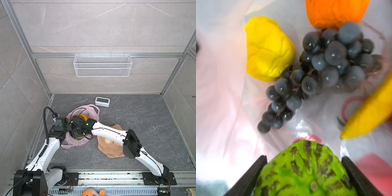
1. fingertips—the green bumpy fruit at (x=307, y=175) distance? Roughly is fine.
0.03 m
